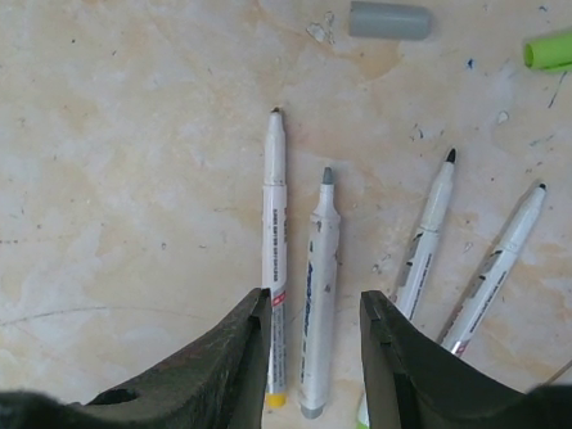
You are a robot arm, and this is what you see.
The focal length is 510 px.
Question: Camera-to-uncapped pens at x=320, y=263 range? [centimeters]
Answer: ~20.9 cm

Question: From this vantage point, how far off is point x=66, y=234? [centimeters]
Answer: ~22.6 cm

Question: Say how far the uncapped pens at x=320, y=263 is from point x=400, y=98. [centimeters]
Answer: ~7.6 cm

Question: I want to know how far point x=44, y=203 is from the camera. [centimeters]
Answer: ~22.4 cm

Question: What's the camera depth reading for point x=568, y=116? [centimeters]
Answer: ~20.1 cm

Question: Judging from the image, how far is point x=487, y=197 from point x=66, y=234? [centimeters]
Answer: ~18.3 cm

